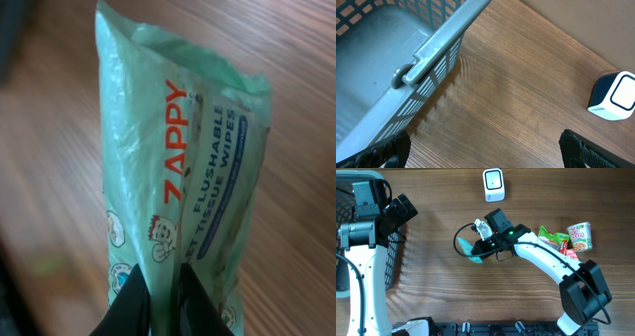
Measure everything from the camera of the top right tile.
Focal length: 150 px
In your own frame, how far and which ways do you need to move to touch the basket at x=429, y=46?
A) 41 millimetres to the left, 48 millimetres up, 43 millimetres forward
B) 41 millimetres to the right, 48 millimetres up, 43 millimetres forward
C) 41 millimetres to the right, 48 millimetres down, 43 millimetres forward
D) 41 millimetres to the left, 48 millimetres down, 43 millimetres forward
A

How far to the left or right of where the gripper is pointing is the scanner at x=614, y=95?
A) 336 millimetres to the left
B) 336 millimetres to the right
B

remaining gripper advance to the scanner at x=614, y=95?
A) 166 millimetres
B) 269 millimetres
B

